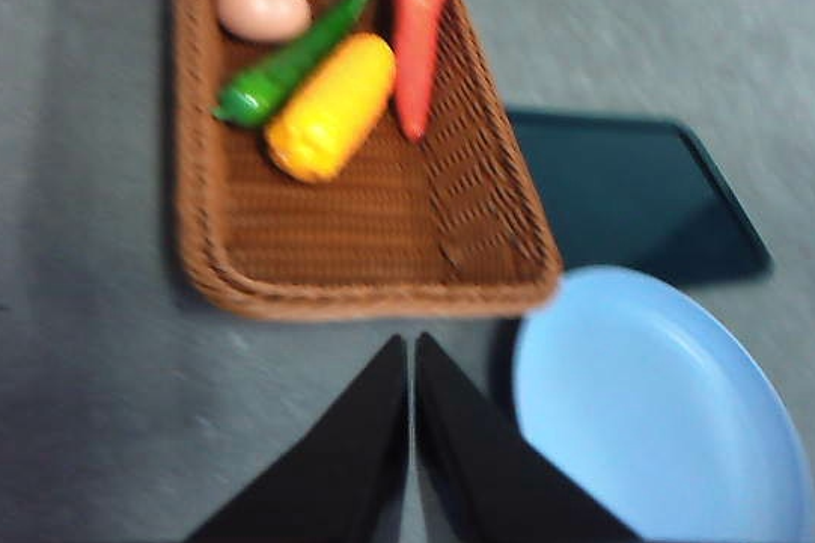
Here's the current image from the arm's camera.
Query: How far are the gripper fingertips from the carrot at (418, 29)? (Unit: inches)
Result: Close to 14.4 in.
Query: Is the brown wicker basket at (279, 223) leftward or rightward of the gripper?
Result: Left, that's it.
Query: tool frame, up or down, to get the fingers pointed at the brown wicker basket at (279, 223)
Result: In the gripper frame, the vertical direction toward the brown wicker basket at (279, 223) is down.
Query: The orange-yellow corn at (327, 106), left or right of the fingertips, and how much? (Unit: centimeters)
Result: My estimate is 4.8 cm to the left.
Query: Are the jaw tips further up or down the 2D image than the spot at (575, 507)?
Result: The jaw tips are further up in the 2D image.
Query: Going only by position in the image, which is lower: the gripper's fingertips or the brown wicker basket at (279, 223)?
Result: The gripper's fingertips are lower in the image.
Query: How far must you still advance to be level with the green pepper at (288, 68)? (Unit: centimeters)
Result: 30.1 cm or so.
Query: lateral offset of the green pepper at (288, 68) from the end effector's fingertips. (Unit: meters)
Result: 0.075 m to the left to line up with the green pepper at (288, 68).
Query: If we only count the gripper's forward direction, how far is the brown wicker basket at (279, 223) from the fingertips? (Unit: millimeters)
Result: Something like 244 mm.
